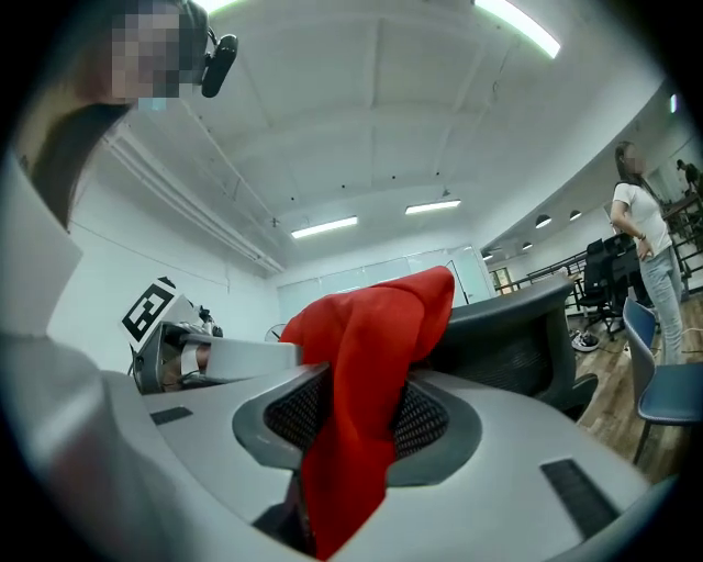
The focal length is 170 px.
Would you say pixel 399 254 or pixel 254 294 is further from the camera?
pixel 399 254

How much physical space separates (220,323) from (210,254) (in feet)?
3.871

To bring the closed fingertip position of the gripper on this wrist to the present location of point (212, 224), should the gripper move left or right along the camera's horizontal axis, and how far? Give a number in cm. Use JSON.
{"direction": "left", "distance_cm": 196.7}

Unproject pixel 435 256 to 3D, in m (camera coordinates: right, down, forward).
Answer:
(2.113, -0.603, 3.968)

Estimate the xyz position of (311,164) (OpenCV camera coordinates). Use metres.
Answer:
(-0.717, -2.004, 2.484)

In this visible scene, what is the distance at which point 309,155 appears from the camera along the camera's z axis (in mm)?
2317

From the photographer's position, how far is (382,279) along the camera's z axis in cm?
390.6

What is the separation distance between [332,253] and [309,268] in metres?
0.696

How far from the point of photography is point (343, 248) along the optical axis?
4.129 meters

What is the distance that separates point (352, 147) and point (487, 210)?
3.504 meters

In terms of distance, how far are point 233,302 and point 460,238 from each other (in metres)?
5.544

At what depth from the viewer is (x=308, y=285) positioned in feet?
13.030

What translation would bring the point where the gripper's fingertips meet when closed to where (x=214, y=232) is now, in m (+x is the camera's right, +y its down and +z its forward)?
(-2.049, -0.764, 1.893)

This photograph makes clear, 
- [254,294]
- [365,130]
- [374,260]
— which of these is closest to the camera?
[365,130]

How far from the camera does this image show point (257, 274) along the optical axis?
3.635m

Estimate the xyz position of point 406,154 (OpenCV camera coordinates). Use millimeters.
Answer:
(1012, -2358, 2592)

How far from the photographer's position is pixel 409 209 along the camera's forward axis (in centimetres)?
283.8

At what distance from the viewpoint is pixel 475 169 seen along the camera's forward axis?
114.15 inches

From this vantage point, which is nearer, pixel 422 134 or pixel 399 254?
pixel 422 134

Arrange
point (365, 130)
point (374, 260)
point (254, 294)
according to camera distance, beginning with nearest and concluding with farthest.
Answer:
1. point (365, 130)
2. point (254, 294)
3. point (374, 260)

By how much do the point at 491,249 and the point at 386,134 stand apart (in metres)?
5.185

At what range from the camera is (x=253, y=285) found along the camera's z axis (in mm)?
3350

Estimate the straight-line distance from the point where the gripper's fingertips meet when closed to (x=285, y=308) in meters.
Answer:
4.162

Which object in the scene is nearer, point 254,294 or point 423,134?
point 423,134

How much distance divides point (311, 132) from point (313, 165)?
2.000ft

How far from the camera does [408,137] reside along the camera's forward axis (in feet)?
7.412

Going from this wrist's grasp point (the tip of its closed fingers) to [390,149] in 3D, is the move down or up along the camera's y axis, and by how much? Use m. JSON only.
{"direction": "up", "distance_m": 2.372}
